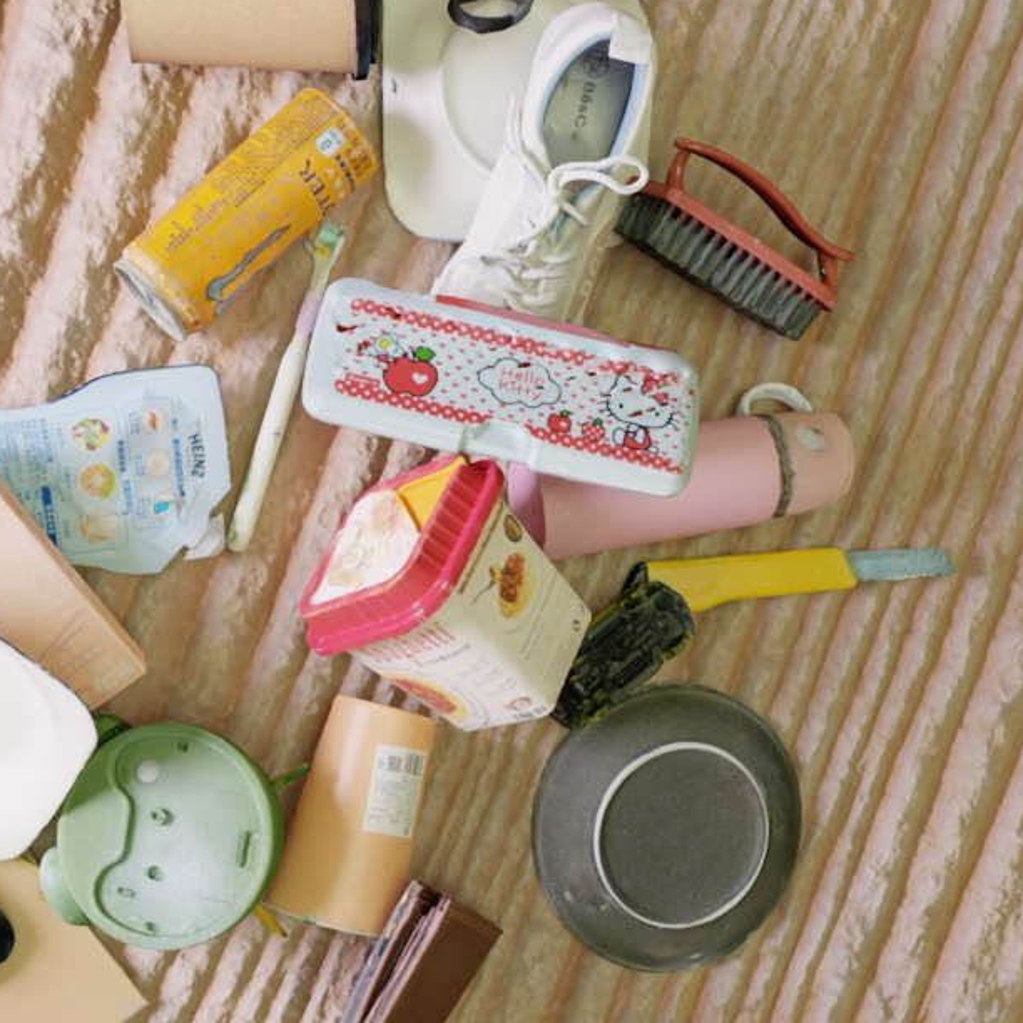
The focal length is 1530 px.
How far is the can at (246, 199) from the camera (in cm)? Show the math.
Opposite edges: (141, 307), (350, 116)
Actual size across the line of sight ≈ 15.2 cm
Size in pixels = sqrt((350 - 141)^2 + (307 - 116)^2) = 283 px
Distance from the camera = focal length * actual size / size in pixels = 1530 * 15.2 / 283 = 82.2 cm
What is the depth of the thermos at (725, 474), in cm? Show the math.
Opposite edges: (516, 516), (849, 431)
Actual size across the line of sight ≈ 20.1 cm
Size in pixels = sqrt((849 - 516)^2 + (516 - 431)^2) = 344 px
Distance from the camera = focal length * actual size / size in pixels = 1530 * 20.1 / 344 = 89.4 cm
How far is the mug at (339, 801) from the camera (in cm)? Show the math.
Opposite edges: (394, 708), (324, 928)
Actual size across the line of sight ≈ 12.8 cm
Size in pixels = sqrt((394 - 324)^2 + (928 - 708)^2) = 231 px
Distance from the camera = focal length * actual size / size in pixels = 1530 * 12.8 / 231 = 84.8 cm
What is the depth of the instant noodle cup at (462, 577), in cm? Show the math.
Opposite edges: (341, 520), (578, 647)
Actual size across the line of sight ≈ 14.7 cm
Size in pixels = sqrt((578 - 341)^2 + (647 - 520)^2) = 269 px
Distance from the camera = focal length * actual size / size in pixels = 1530 * 14.7 / 269 = 83.6 cm
